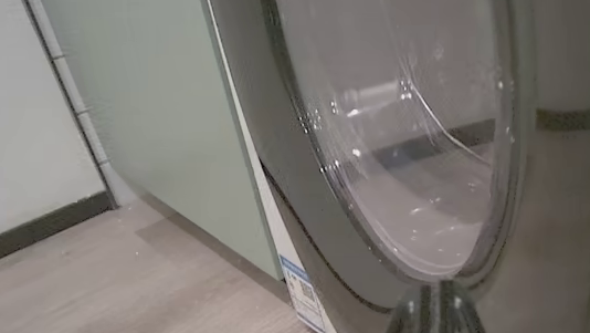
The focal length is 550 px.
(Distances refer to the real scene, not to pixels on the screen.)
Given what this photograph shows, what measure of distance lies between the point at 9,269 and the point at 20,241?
0.08 meters

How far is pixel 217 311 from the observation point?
0.90m

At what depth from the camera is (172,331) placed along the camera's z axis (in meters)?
0.88

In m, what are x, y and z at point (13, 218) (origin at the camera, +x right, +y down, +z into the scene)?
(-0.544, 0.108, 1.207)

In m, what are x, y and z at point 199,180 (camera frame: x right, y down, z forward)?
(-0.133, 0.024, 0.836)

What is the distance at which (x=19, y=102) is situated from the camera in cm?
112.1

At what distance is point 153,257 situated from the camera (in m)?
1.09

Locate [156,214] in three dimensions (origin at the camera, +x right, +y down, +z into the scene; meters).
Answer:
(-0.285, 0.106, 1.238)

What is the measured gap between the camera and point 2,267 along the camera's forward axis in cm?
116.2

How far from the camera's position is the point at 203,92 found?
0.68 metres

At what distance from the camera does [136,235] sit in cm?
117.4

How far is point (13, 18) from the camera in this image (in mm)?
1059

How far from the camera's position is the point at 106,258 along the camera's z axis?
111.2 centimetres
